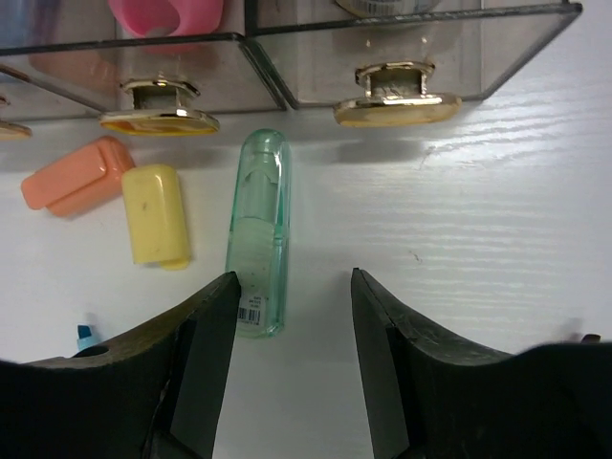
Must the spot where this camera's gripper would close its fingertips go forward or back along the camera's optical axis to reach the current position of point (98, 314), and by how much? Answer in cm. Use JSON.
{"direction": "forward", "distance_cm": 2.8}

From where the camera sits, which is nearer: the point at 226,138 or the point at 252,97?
the point at 252,97

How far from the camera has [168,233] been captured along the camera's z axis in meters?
0.157

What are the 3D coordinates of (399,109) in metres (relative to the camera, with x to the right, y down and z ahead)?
(0.030, -0.040, 0.122)

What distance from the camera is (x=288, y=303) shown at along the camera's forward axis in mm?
165

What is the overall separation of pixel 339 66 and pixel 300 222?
0.219ft

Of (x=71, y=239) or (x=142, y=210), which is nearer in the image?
(x=142, y=210)

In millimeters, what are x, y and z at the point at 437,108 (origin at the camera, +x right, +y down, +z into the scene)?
(41, -40, 120)

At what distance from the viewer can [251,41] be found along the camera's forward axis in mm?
103

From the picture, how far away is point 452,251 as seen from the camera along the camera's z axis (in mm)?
156

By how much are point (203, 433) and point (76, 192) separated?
12.3 cm

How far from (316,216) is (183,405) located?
9.8 cm

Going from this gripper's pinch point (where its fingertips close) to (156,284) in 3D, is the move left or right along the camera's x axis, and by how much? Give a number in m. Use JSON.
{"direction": "left", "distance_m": 0.064}

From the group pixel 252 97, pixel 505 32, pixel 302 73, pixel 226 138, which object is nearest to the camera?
pixel 505 32

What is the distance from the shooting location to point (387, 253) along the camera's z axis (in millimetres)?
159

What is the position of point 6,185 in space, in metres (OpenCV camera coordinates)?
(-0.147, -0.023, 0.182)

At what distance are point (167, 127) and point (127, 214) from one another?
0.042 m

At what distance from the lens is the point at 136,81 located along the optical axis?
0.422ft

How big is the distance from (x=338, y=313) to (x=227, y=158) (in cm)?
8.4

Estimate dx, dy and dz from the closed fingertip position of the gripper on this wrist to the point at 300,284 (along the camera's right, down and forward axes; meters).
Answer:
(0.002, 0.003, 0.015)

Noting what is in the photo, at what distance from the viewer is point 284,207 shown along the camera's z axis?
15.8cm

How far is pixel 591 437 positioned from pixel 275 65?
4.62 inches

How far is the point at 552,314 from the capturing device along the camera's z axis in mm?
151

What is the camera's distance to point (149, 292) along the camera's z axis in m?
0.174

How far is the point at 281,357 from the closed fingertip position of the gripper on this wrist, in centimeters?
4.0

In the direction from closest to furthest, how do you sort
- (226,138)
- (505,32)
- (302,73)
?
(505,32)
(302,73)
(226,138)

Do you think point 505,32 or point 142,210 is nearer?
point 505,32
